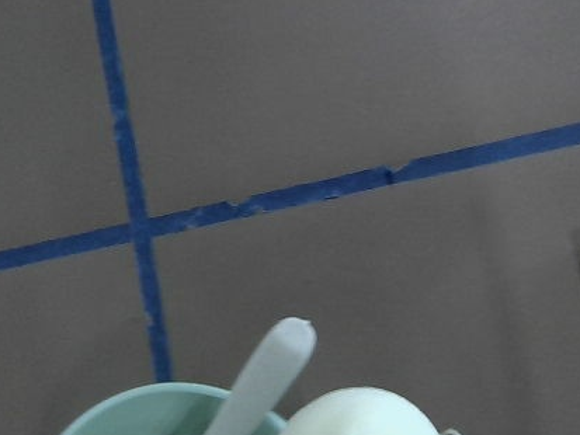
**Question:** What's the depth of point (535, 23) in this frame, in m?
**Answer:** 0.303 metres

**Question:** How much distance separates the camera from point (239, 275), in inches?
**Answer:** 12.6 inches

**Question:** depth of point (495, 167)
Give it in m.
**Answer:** 0.300 metres

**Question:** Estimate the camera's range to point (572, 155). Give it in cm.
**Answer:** 29.3 centimetres

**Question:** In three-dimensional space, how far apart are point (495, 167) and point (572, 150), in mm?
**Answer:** 35 millimetres

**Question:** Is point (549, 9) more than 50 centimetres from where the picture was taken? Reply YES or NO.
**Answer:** NO

